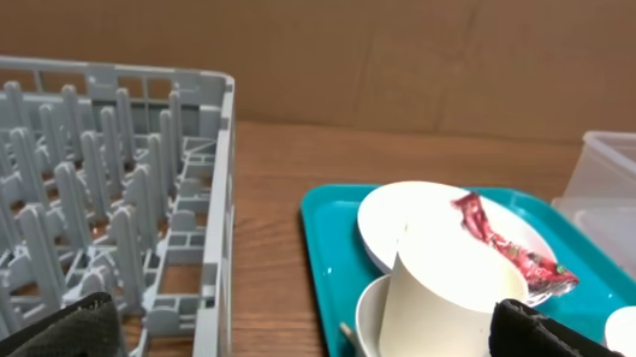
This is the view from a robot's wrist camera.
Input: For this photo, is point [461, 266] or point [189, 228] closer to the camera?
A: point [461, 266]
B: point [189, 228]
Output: A
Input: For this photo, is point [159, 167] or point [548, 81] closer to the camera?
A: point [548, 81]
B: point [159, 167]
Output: B
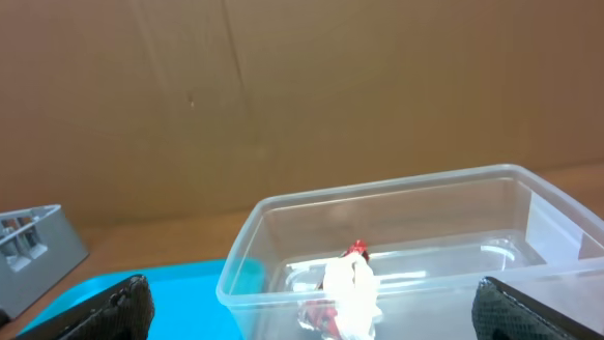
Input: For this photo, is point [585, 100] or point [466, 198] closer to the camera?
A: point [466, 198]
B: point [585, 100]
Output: A
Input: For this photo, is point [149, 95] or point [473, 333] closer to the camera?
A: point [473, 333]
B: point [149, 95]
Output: A
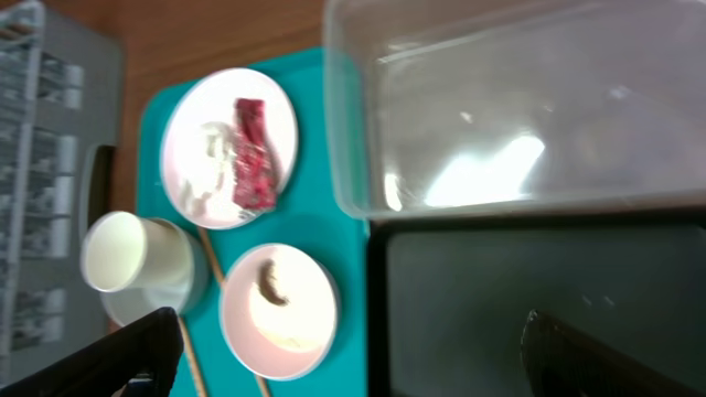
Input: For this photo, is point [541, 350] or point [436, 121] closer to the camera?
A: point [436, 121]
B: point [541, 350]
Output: B
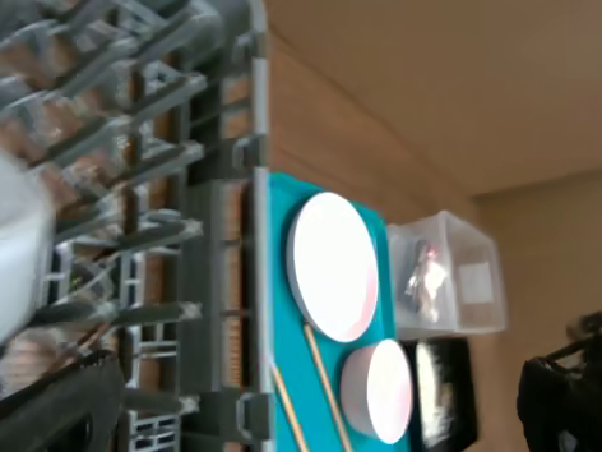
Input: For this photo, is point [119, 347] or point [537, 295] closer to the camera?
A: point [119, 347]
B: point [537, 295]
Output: A
